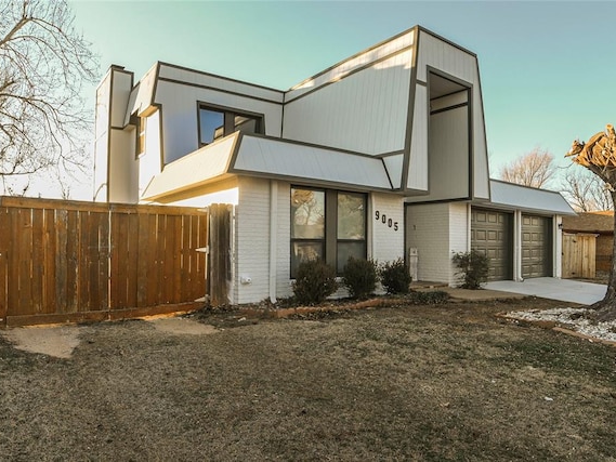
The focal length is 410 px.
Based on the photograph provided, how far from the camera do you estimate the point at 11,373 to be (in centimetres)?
410

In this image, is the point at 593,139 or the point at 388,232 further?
the point at 388,232

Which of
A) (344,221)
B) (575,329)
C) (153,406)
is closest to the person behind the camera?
(153,406)

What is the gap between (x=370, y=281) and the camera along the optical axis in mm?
9092

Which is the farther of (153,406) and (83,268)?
(83,268)

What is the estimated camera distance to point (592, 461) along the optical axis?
2.62 m

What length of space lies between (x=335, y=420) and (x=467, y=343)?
3165 mm

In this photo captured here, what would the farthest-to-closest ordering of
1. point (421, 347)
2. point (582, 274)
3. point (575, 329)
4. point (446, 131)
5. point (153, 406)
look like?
point (582, 274) > point (446, 131) > point (575, 329) > point (421, 347) > point (153, 406)

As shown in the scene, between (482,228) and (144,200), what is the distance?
1053 cm

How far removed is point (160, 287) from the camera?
7.37 m

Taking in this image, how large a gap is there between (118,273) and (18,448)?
4.45 m

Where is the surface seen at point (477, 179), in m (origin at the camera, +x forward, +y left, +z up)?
(12.00, -4.99, 1.52)

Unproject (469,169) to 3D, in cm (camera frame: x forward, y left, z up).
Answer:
(1180, -465, 178)

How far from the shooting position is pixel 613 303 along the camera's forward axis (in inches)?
272

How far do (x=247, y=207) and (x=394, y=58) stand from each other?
577 cm

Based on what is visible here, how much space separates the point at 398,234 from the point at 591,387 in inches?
267

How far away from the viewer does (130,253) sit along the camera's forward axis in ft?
23.1

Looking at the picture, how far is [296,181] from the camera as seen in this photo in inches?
337

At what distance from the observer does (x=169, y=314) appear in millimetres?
7488

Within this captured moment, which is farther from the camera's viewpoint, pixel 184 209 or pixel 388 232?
pixel 388 232

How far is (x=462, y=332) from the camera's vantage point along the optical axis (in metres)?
6.31

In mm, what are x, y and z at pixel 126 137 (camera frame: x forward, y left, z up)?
(14846, 6404, 3285)

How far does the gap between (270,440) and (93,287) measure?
4974mm
